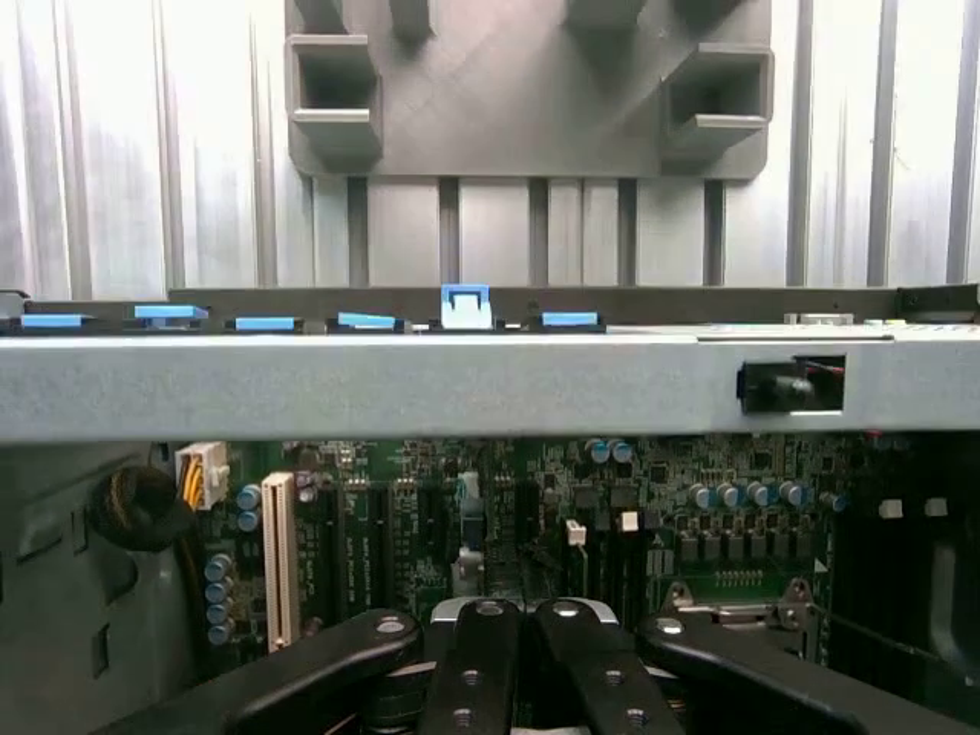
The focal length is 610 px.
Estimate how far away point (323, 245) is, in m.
0.260
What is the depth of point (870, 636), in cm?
27.1
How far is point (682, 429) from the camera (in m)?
0.103
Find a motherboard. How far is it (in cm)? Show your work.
Position in the image: (328, 532)
Opposite edges: (206, 558), (832, 520)
Span in the image = √((832 − 206)² + (558 − 520)²) = 627 px
True span ≈ 27.0 cm
Depth = focal length × true span / span in the image = 610 × 27.0 / 627 = 26.3 cm
